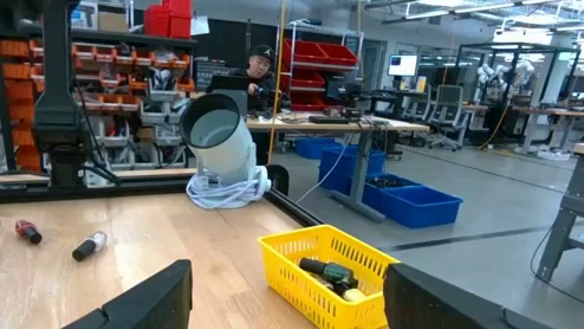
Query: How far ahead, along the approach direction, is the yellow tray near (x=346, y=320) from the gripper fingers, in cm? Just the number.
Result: 19.2
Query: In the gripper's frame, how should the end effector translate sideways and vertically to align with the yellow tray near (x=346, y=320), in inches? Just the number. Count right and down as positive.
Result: 3.1, 6.2
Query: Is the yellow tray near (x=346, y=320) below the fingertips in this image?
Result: yes
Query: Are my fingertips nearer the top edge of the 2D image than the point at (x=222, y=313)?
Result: yes
